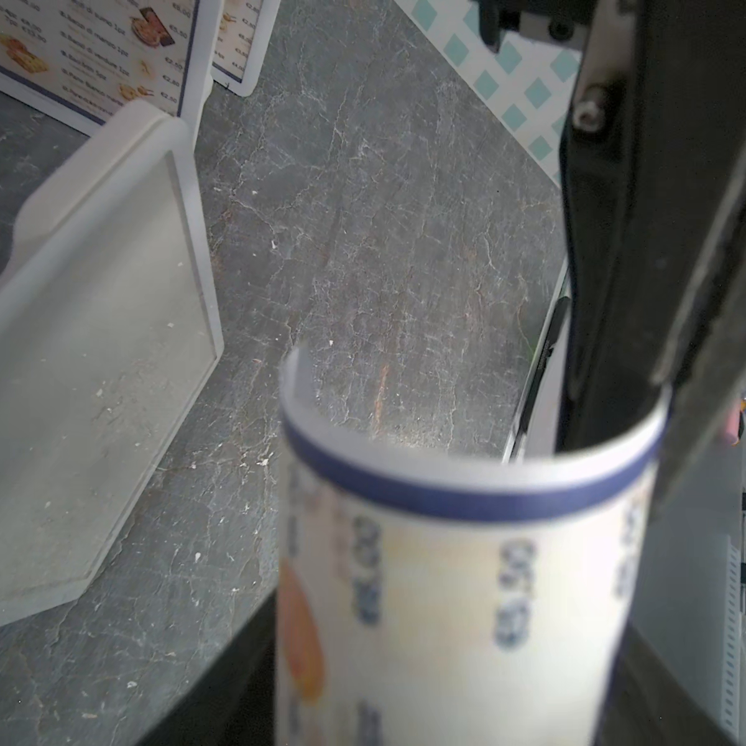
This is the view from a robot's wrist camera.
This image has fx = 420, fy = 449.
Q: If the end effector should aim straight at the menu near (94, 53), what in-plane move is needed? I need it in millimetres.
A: 221 millimeters to the left / 134 millimeters up
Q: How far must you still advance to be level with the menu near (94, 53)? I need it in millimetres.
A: Approx. 264 millimeters
